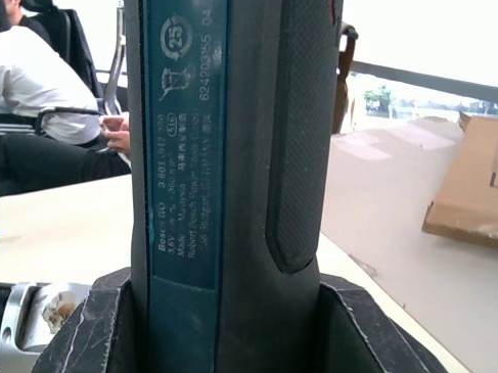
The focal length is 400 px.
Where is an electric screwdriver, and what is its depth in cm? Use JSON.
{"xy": [232, 71], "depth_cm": 5.7}
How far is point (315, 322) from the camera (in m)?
0.079
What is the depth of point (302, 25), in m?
0.058
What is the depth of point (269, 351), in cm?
7.1
